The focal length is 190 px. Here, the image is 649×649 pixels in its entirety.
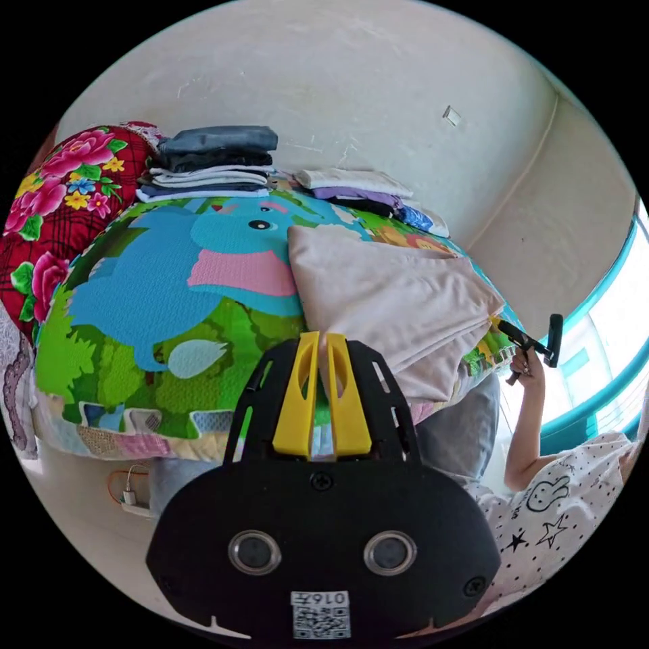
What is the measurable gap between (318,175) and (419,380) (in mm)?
772

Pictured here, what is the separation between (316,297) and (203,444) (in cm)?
24.1

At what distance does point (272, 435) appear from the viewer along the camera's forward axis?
6.3 cm

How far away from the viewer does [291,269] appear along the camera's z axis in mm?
310

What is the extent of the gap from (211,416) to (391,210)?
93.8 centimetres

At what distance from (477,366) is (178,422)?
1.702 ft

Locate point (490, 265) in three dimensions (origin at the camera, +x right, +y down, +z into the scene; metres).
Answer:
(1.604, -0.633, 1.373)

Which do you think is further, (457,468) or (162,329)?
(457,468)

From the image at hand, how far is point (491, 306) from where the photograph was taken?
0.40m

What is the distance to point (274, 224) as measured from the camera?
1.344ft

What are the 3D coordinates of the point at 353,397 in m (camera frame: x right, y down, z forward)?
(0.012, 0.029, 0.078)

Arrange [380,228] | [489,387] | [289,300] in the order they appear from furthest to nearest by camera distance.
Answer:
1. [380,228]
2. [489,387]
3. [289,300]

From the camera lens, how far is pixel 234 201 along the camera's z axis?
0.44 metres

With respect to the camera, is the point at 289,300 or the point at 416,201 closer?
the point at 289,300

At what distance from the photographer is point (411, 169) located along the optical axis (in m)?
0.84

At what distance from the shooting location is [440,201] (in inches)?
41.99

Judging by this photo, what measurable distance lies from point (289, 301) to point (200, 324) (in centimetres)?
12.9

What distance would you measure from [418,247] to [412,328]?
1.655 feet

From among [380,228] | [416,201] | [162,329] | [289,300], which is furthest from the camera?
[416,201]

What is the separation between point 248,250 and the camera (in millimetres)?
322

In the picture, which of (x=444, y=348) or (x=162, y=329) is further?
(x=444, y=348)

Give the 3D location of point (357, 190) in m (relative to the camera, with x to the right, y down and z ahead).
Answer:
(0.127, -0.555, 0.633)

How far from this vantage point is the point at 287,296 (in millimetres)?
284
